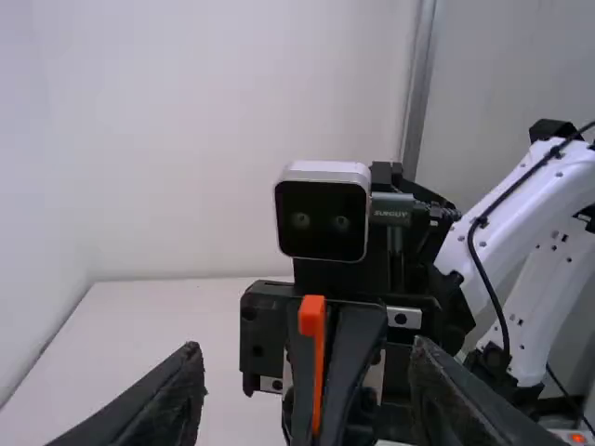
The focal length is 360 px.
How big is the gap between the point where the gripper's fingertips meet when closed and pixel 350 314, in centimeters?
7.5

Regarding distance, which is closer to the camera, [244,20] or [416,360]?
[416,360]

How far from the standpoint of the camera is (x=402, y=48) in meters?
0.81

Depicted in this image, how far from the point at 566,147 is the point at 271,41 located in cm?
61.8

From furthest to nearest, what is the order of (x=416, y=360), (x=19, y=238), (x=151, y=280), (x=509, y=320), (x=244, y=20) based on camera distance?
1. (x=151, y=280)
2. (x=244, y=20)
3. (x=19, y=238)
4. (x=509, y=320)
5. (x=416, y=360)

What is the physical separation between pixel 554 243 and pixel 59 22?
899mm

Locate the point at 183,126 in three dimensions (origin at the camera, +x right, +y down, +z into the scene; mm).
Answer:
(-271, -222, 805)

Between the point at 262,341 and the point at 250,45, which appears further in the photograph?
the point at 250,45

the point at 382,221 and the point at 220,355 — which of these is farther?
the point at 220,355

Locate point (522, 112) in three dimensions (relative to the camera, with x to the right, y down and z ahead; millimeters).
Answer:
(516, -271, 857)

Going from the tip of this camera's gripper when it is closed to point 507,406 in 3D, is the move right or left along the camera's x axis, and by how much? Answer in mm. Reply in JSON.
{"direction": "right", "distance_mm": 34}

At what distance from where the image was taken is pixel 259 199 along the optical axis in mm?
903

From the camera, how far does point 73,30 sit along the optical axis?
27.55 inches

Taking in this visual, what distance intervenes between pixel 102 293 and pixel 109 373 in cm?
29.7

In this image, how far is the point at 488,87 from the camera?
0.82 m

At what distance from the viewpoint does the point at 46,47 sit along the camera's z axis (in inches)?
27.67

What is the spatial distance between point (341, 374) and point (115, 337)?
0.75m

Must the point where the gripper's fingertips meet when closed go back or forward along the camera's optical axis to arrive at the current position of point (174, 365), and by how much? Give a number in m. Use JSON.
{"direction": "back", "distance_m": 0.018}

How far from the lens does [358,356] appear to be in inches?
5.65

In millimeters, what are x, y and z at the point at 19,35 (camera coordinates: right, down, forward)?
(-513, -343, 647)

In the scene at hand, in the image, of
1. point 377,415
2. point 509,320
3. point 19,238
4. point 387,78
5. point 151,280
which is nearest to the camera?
point 377,415

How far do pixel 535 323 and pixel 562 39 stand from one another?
2.378ft

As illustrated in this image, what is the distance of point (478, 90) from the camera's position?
0.82 metres

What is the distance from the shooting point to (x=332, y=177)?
15.7 centimetres

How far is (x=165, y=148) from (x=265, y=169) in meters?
0.23

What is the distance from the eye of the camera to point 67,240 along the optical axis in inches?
32.16

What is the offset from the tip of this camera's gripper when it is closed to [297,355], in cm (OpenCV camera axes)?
(-0.3, 1.5, 4.6)
